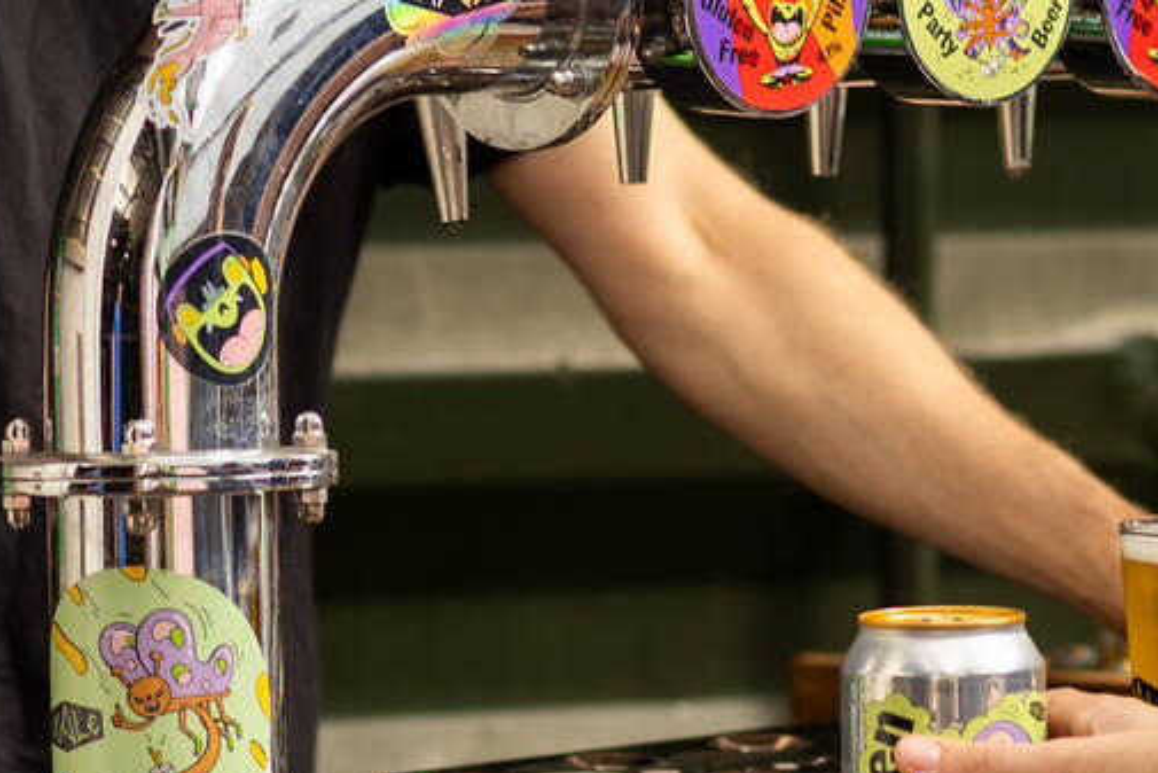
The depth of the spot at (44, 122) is 1.647 meters.
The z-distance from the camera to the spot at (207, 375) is 1.155 meters.
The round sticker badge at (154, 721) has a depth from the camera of 1.133 meters.
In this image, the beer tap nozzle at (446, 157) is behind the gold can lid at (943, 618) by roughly 0.211 meters.
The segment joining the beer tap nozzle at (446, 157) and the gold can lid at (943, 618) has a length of 0.326 meters.
